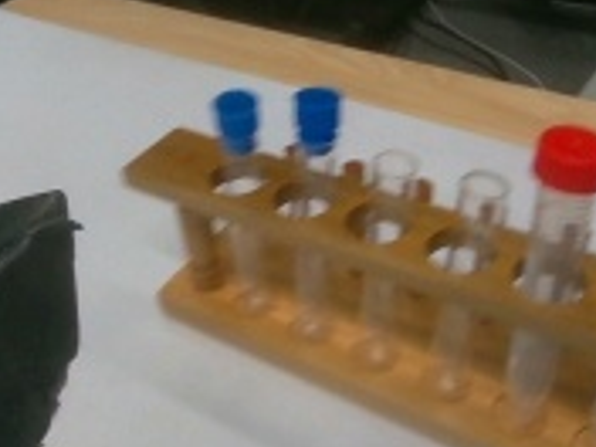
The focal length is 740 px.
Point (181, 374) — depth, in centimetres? Looks like 32.0 cm.
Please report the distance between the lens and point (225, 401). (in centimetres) 30.8 cm, roughly.
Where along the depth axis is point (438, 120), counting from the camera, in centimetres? The depth is 48.8 cm.
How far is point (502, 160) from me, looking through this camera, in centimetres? That's 41.5 cm.
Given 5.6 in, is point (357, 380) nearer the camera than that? no
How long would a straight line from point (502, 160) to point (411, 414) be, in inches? ~7.4 in
